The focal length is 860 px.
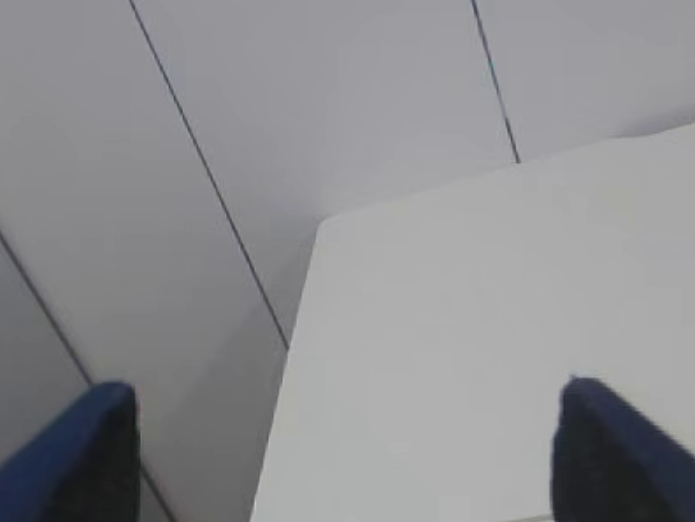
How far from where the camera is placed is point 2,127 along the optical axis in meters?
1.104

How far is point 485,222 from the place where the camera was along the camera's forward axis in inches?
39.66

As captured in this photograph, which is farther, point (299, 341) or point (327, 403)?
point (299, 341)

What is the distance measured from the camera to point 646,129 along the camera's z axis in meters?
1.070

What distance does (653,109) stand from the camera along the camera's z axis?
3.463 feet

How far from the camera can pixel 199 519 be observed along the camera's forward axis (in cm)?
146.3

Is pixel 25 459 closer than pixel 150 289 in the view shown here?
Yes

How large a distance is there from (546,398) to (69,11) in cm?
71.2

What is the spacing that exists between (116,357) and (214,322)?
0.554 ft

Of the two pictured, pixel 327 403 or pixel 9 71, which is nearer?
pixel 327 403

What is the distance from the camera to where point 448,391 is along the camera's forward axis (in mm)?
774

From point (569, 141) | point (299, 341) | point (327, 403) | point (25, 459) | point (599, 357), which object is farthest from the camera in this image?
point (569, 141)

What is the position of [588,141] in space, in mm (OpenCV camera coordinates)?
(301, -150, 1081)

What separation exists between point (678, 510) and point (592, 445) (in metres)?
0.018

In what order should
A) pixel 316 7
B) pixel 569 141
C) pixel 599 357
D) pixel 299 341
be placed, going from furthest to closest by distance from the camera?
pixel 569 141, pixel 316 7, pixel 299 341, pixel 599 357

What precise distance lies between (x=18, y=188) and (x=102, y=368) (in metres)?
0.311

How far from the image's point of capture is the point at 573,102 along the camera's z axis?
105.6 cm

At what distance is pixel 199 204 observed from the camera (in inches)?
45.40

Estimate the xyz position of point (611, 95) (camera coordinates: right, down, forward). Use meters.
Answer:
(0.321, -0.201, 1.049)

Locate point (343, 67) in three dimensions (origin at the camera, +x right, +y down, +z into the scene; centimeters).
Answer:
(-0.5, -23.6, 104.2)

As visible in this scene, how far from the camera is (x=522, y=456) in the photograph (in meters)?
0.680

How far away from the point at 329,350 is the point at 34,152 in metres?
0.511

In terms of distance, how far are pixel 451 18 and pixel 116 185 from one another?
1.605 feet
